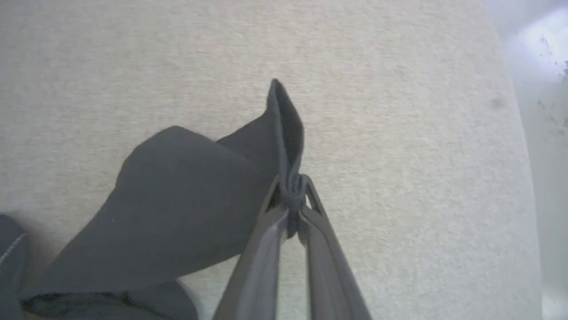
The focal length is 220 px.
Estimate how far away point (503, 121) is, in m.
0.213
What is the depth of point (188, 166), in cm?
15.3
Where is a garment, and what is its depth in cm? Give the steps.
Location: (170, 226)
Opposite edges: (121, 168), (223, 260)
Span in pixels = sqrt((223 - 121)**2 + (260 - 168)**2) = 137 px
True span ~ 9.4 cm
Depth = focal length * true span / span in pixels = 220 * 9.4 / 137 = 15.1 cm
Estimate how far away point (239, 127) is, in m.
0.162
